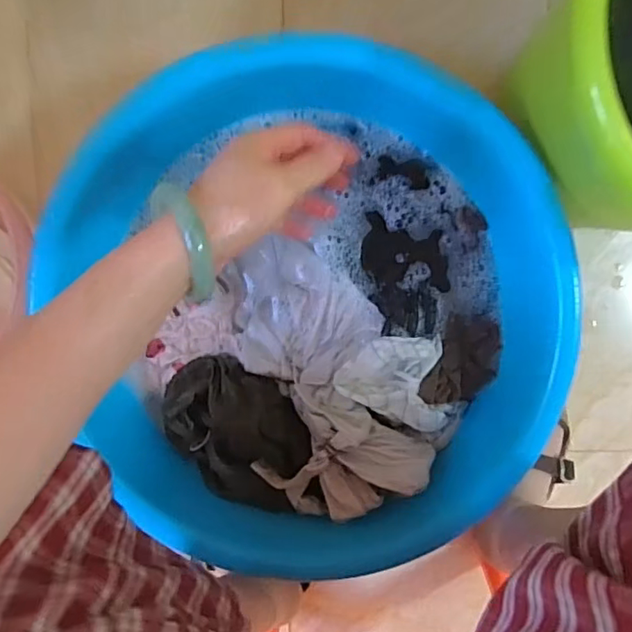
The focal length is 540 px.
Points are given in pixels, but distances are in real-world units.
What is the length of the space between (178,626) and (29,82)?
61.6 centimetres

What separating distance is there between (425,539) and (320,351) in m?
0.219

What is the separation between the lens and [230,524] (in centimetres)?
56.3

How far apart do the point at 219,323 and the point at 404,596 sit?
43.5cm

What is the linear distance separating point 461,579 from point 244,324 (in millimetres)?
429

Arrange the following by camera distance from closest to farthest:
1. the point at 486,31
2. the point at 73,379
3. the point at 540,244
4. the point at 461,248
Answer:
the point at 73,379
the point at 540,244
the point at 461,248
the point at 486,31

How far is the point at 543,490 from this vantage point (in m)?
0.629

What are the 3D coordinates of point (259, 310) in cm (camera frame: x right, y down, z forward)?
(-6.3, -0.6, 60.1)

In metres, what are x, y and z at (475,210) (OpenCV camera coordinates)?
(0.166, -0.110, 0.568)

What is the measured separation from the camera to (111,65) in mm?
660

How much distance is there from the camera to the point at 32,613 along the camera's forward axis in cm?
29.1

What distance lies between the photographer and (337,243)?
22.93 inches

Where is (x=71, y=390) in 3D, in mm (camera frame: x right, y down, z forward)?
(-112, 34, 249)

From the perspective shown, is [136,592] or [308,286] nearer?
[136,592]

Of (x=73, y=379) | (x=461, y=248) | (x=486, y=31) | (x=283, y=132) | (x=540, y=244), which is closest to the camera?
(x=73, y=379)

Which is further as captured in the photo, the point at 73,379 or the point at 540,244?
the point at 540,244

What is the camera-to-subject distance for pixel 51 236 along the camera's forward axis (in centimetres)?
49.3

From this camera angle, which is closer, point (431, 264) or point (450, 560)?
point (431, 264)

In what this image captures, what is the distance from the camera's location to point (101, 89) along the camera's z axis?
0.664 m

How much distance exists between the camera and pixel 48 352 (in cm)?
23.7

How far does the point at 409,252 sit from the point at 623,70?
24.4 centimetres

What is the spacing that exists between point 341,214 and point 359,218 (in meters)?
0.020

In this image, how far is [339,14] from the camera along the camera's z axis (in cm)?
63.6
